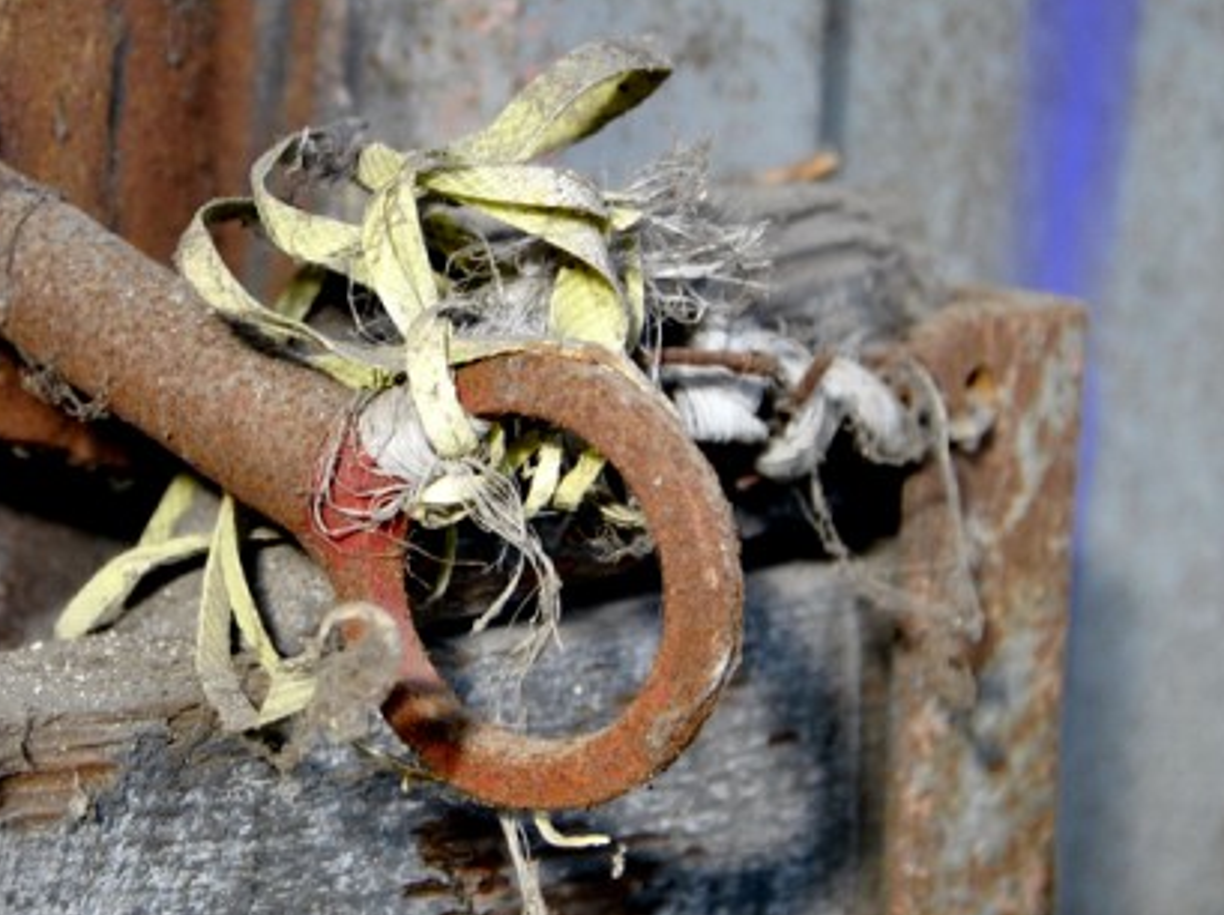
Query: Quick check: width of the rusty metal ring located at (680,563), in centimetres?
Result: 4.8 cm
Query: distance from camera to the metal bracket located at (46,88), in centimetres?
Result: 46.7 cm
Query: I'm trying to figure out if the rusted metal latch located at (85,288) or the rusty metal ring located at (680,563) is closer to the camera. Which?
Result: the rusty metal ring
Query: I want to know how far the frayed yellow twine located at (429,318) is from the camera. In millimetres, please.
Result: 371 mm
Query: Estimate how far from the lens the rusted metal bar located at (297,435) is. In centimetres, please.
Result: 37.9 cm
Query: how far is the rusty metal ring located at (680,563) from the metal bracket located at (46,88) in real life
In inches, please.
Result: 6.0 in
